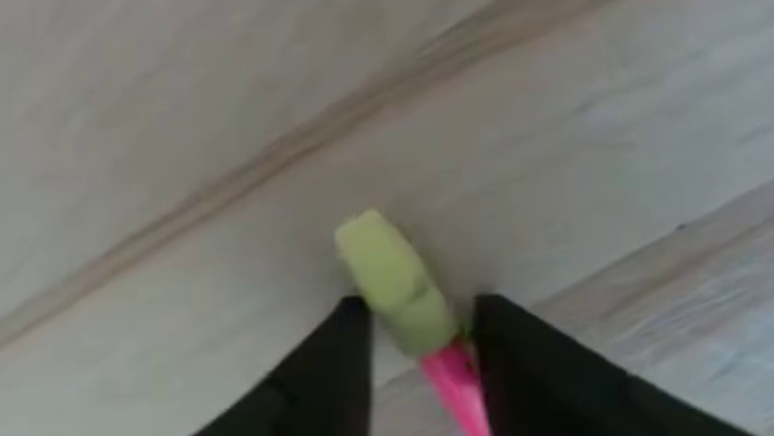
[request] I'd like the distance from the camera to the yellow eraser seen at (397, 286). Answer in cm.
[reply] I'd estimate 9.9 cm.
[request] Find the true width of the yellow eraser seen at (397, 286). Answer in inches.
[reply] I'd say 0.4 in.
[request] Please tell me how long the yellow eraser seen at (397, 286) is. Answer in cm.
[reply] around 2.5 cm
